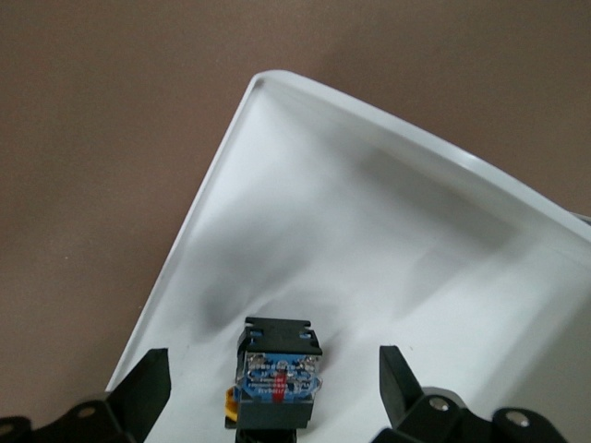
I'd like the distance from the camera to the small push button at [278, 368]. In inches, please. About 6.1 inches
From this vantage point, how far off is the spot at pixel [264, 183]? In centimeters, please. About 15.6 centimeters
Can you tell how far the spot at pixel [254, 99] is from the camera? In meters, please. About 0.145 meters
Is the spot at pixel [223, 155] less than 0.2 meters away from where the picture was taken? Yes
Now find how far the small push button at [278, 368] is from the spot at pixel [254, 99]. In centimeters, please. About 11.4 centimeters
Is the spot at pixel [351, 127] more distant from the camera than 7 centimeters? Yes
